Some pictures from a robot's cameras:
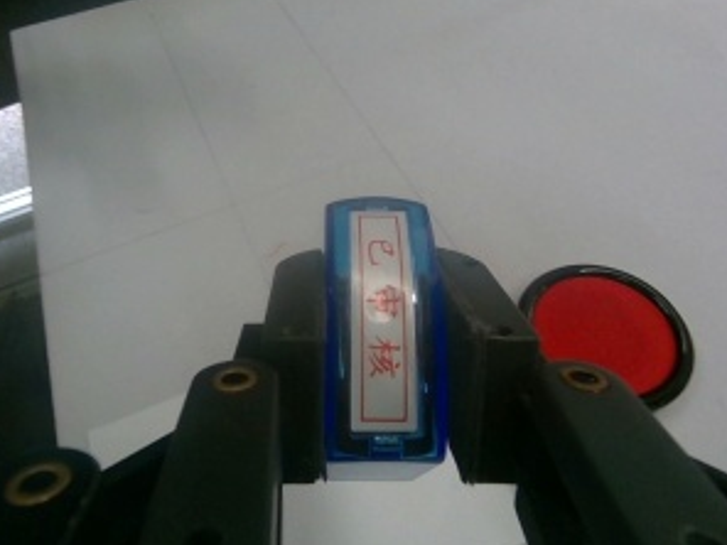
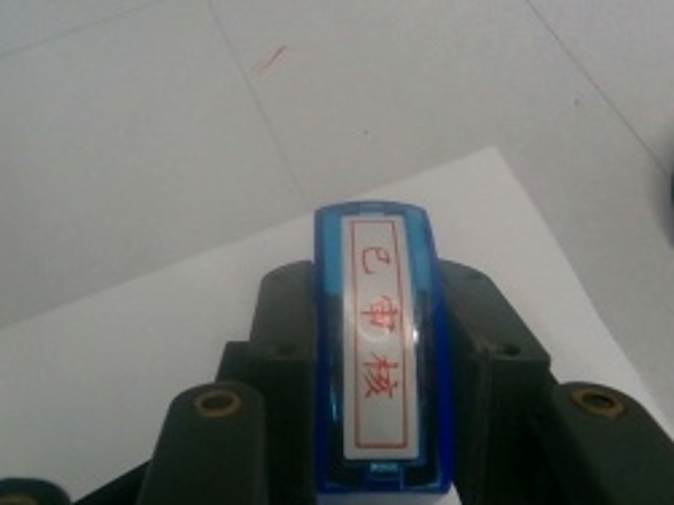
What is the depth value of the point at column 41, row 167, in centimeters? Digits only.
16.8
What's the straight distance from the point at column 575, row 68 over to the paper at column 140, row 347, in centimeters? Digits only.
14.7
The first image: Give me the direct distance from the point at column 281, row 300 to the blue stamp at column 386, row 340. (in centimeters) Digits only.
1.9
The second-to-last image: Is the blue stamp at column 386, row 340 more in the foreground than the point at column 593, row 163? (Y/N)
Y
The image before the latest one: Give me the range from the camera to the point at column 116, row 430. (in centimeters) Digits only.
22.0
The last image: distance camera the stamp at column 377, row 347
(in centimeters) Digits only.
8.6
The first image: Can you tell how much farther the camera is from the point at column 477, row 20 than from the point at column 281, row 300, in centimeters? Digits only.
28.9
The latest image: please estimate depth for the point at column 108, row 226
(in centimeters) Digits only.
15.8
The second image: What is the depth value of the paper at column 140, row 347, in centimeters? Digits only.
14.2
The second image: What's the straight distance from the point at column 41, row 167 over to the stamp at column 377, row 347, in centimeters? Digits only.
12.8
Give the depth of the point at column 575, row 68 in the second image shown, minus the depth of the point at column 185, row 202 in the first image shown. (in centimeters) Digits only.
-11.5
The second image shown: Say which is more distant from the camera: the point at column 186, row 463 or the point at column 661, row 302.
point at column 661, row 302
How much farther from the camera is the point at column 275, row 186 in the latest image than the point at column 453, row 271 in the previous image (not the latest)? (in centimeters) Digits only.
6.4
